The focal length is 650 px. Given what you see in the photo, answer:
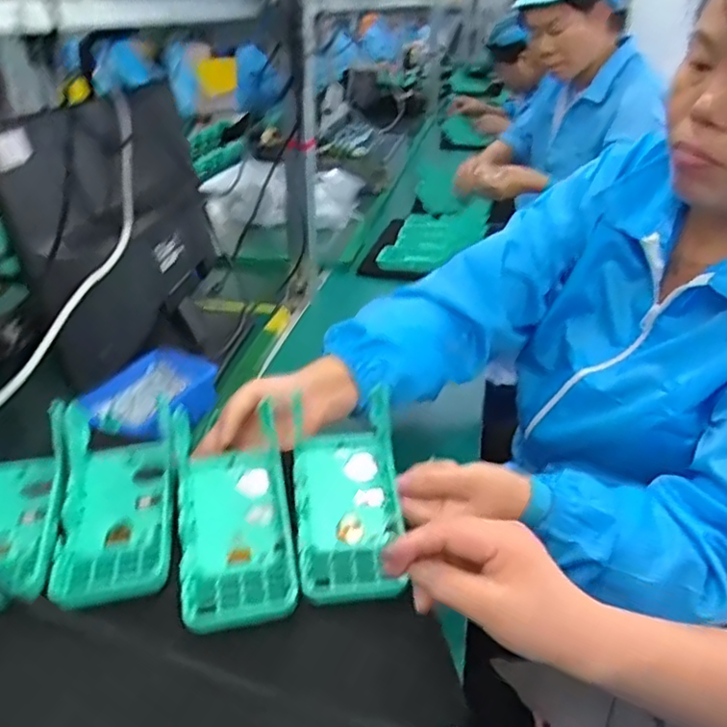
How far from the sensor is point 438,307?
716mm

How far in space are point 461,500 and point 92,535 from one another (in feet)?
0.905

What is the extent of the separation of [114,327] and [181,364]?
85 mm

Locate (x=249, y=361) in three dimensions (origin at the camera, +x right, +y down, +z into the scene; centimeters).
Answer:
(-16.6, -0.4, 95.0)

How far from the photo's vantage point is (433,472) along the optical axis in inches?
20.76

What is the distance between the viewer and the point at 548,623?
0.375 m

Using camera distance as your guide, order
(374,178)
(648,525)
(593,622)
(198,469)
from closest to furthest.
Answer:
(593,622) < (198,469) < (648,525) < (374,178)

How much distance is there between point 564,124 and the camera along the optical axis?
156.0 centimetres

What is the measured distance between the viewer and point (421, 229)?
1394mm

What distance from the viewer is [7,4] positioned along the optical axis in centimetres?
44.7

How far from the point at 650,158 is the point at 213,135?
1.403 metres

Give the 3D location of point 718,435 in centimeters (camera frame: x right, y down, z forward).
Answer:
(33.4, 6.7, 61.3)

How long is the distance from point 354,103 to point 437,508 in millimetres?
2385

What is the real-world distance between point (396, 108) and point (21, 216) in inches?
86.85

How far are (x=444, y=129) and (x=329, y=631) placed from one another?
2171 mm

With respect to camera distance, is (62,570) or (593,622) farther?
(62,570)

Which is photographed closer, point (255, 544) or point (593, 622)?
point (593, 622)

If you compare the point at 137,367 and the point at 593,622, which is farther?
the point at 137,367

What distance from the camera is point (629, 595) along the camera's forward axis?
1.862ft

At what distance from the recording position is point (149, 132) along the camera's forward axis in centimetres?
83.9

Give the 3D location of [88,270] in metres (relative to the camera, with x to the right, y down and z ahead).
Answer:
(-0.292, -0.099, 0.695)

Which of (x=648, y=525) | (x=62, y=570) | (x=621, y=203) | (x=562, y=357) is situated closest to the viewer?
(x=62, y=570)

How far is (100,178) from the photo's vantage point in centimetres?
73.4
